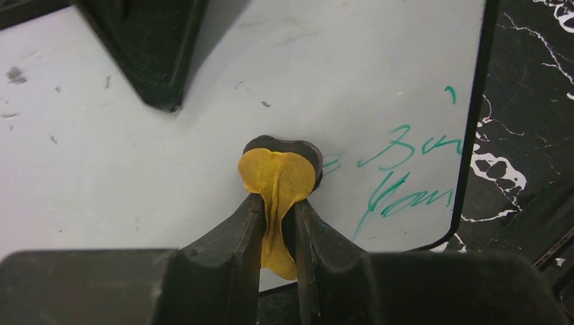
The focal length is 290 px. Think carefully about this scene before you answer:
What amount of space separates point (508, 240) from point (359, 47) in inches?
7.72

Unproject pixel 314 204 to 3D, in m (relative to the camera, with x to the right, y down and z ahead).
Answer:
(0.019, 0.023, 0.171)

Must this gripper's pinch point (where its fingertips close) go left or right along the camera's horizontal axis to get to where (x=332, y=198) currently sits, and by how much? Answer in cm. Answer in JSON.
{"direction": "right", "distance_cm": 3.2}

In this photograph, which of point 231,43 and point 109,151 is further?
point 109,151

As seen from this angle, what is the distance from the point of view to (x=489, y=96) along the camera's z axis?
24.4 cm

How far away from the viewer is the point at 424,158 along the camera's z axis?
160 mm

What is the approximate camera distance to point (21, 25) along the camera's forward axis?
0.096 m

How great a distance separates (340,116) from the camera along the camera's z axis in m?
0.135

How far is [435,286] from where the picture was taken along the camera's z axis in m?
0.030

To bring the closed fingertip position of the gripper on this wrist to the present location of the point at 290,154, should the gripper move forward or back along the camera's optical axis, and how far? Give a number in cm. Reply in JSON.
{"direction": "back", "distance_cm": 2.9}

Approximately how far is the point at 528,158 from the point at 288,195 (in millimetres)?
216

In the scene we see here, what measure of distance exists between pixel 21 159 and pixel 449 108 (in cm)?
19.7

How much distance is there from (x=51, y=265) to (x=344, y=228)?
6.81 inches

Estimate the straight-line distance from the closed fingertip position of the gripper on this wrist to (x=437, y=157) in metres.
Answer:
0.092

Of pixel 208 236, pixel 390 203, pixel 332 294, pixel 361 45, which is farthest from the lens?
pixel 390 203

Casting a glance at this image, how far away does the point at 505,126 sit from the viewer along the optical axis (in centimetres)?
23.5

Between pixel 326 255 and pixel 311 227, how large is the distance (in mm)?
24

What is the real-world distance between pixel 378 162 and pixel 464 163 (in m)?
0.053

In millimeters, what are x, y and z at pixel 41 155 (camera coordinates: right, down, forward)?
(-105, -4, 126)

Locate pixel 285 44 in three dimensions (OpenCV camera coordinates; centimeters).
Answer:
(0.2, -4.6, 11.2)

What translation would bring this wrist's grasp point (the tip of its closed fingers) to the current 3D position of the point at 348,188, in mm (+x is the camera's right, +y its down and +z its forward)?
(40, -5, 17)

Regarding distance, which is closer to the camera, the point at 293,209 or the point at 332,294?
the point at 332,294

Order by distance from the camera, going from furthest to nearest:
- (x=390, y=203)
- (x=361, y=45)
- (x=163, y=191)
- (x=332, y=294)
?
(x=390, y=203)
(x=163, y=191)
(x=361, y=45)
(x=332, y=294)

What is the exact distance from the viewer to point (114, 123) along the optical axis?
0.122 meters

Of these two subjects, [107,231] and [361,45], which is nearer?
[361,45]

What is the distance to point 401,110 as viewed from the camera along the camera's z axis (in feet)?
0.452

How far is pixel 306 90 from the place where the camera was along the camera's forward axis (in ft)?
0.409
